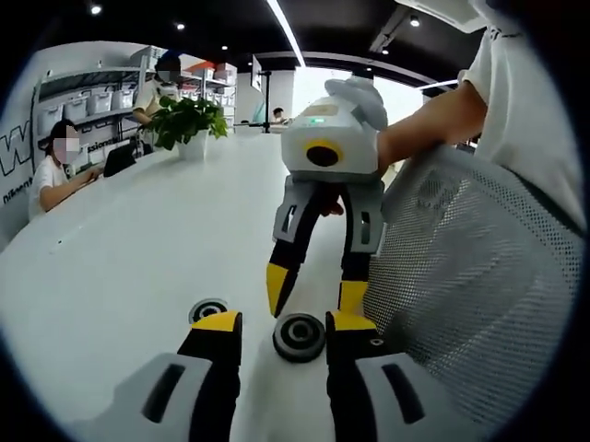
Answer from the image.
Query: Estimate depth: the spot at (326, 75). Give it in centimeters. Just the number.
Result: 433.7
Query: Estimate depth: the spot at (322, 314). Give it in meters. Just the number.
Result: 0.177
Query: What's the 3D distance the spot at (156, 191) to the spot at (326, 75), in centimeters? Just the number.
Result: 591.7
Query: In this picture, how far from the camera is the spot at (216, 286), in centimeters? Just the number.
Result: 19.6
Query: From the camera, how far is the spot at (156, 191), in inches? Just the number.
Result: 16.8
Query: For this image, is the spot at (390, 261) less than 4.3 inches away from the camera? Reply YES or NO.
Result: NO.
